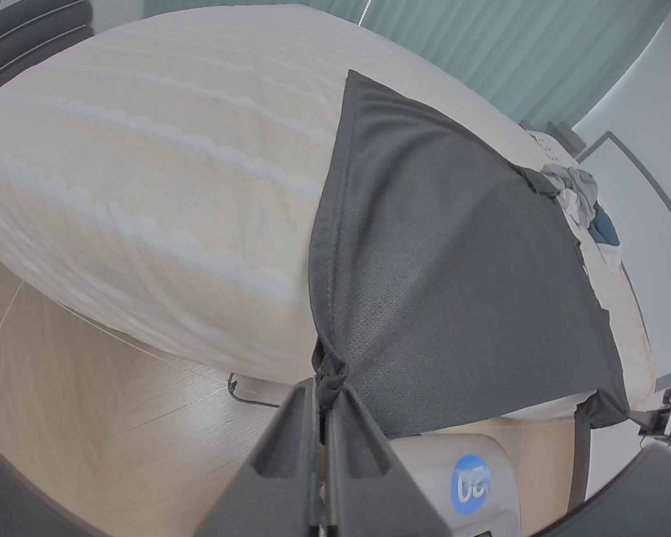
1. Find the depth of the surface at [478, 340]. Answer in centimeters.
It's roughly 16.2 cm from the lens.
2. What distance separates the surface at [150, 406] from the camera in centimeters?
About 35.1 cm from the camera.
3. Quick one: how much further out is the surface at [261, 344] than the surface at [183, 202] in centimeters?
The surface at [261, 344] sits 4.9 cm further back.
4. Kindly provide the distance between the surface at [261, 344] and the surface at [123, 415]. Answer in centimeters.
Estimated: 44.4 cm.
